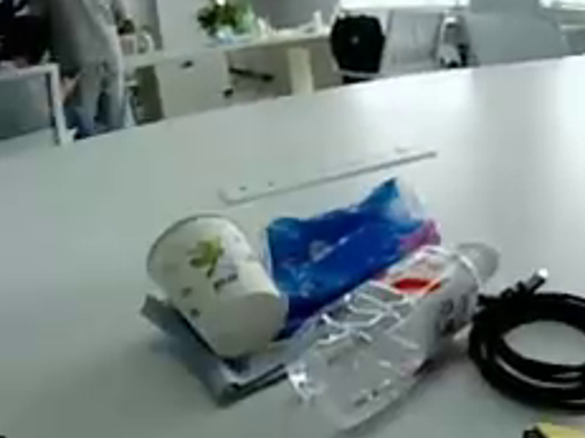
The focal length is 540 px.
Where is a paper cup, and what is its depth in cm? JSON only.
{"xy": [206, 267], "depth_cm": 32.9}
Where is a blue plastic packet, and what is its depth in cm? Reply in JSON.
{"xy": [325, 254], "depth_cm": 39.9}
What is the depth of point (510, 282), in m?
0.376
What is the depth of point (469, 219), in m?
0.489
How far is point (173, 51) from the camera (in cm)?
326.9
